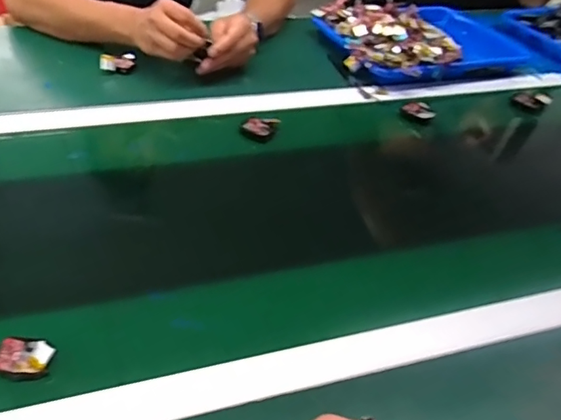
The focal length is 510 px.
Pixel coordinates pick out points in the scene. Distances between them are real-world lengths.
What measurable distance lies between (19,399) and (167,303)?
16.1cm

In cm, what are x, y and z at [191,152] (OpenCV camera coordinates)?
(-17.4, -10.3, 95.0)

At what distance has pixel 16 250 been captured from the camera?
0.65 meters

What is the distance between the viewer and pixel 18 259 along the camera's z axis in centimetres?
64.8

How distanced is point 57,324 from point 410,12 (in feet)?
2.72

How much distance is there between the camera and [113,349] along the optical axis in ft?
1.39

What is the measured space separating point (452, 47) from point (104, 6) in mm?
575

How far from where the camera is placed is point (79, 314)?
433 millimetres

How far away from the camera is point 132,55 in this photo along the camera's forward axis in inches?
31.47

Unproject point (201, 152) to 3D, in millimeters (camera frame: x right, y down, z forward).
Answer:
(-154, -103, 949)

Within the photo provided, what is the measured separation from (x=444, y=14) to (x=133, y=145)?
0.68 m

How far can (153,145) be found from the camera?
954mm

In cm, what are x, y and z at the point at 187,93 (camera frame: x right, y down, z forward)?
(-15.6, -18.2, 82.3)

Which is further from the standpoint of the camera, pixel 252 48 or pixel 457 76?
pixel 457 76

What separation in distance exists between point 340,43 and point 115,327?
655mm

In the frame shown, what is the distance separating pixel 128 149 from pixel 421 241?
93.6 centimetres

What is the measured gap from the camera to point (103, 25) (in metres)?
0.81

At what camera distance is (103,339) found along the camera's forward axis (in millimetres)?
428

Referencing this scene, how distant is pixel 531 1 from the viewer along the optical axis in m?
1.33
